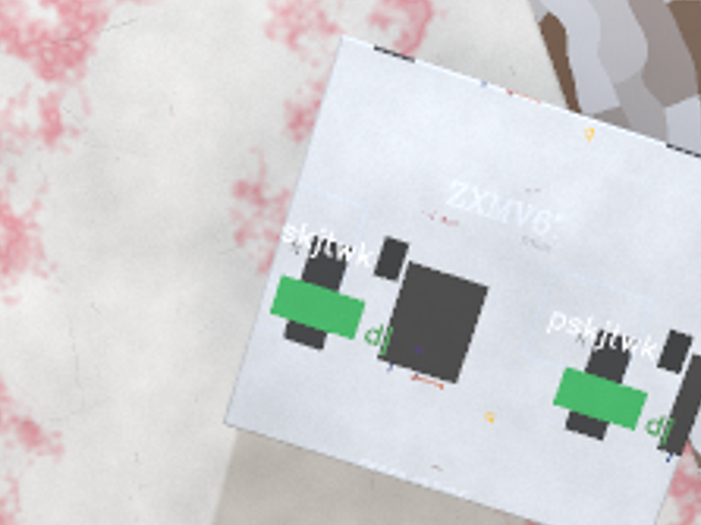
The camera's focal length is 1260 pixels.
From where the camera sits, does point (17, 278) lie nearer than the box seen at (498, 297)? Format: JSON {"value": false}
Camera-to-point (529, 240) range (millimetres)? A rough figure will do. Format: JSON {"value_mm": 340}
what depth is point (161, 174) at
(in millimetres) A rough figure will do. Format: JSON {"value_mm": 402}
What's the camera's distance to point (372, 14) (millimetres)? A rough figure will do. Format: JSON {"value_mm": 389}
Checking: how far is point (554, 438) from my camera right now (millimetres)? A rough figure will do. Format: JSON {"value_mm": 348}
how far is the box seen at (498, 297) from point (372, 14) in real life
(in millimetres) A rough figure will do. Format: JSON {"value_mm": 103}
